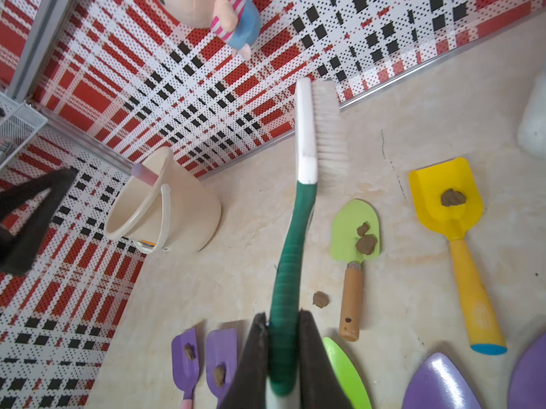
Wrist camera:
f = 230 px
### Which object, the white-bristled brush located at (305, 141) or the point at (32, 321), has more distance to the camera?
point at (32, 321)

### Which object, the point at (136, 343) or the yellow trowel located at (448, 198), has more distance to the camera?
point at (136, 343)

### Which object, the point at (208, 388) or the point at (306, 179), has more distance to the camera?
point at (208, 388)

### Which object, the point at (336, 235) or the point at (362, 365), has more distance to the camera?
point at (336, 235)

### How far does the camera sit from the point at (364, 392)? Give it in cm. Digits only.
24.5

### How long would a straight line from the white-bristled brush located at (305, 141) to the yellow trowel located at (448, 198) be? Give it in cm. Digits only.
25.3

